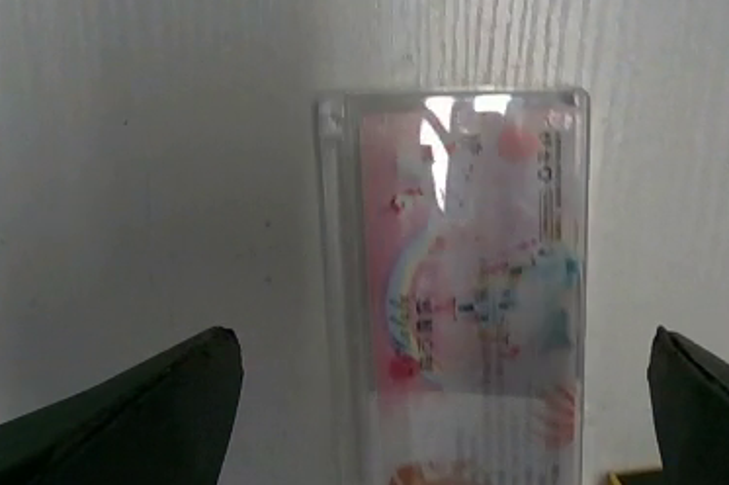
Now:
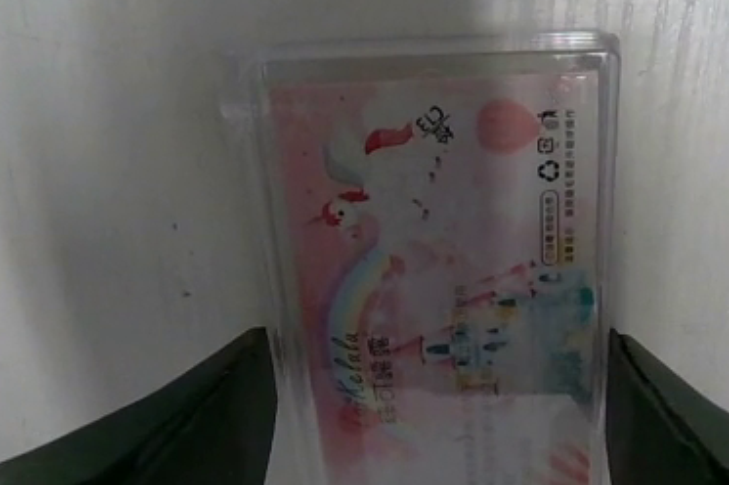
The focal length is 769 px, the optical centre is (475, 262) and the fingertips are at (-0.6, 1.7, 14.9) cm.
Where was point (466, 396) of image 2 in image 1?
[485, 346]
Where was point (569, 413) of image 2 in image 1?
[560, 359]
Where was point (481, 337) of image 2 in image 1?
[497, 298]
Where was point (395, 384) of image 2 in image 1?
[434, 337]
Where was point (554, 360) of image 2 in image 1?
[548, 316]
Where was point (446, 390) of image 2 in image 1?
[470, 341]
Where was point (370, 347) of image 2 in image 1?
[417, 307]
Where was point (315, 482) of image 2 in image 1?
[364, 426]
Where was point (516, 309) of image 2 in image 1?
[522, 276]
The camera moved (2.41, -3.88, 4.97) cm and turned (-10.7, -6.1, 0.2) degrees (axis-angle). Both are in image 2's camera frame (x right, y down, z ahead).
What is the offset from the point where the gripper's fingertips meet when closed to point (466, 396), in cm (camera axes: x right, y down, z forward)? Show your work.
Match in image 1: (485, 346)
Lens distortion: small
With the camera's turn undone = (485, 346) rotated by (10.7, 6.1, -0.2) degrees = (567, 202)
Parallax in y = 202 - 396 = -194 px
Pixels from centre = 202 - 262 = -60 px
Depth = (focal length * move down - pixels from centre * move ahead) / parallax = (769 * (-3.88) - (-60) * 4.97) / (-194) = (-2983.72 - (-298.2)) / (-194) = -2685.52 / (-194) = 13.8 cm
Right of the camera = (x - centre x) * depth / focal length = (466 - 475) * 13.8 / 769 = -0.2 cm
Down from the camera = (y - centre y) * depth / focal length = (396 - 262) * 13.8 / 769 = 2.4 cm
Offset = (right, down, depth) - fingertips = (-0.2, 2.4, 13.8) - (-0.6, 1.7, 14.9) = (0.4, 0.7, -1.1) cm
Is that point where the fingertips would close? yes
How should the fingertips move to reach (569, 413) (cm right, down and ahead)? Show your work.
Match in image 1: (560, 359)
Lens distortion: small
With the camera's turn undone = (560, 359) rotated by (10.7, 6.1, -0.2) degrees = (644, 215)
Parallax in y = 215 - 413 = -198 px
Pixels from centre = 215 - 262 = -47 px
Depth = (focal length * move down - pixels from centre * move ahead) / parallax = (769 * (-3.88) - (-47) * 4.97) / (-198) = (-2983.72 - (-233.59)) / (-198) = -2750.13 / (-198) = 13.9 cm
Right of the camera = (x - centre x) * depth / focal length = (569 - 475) * 13.9 / 769 = 1.7 cm
Down from the camera = (y - centre y) * depth / focal length = (413 - 262) * 13.9 / 769 = 2.7 cm
Offset = (right, down, depth) - fingertips = (1.7, 2.7, 13.9) - (-0.6, 1.7, 14.9) = (2.3, 1.0, -1.0) cm
Is that point where the fingertips would close? maybe
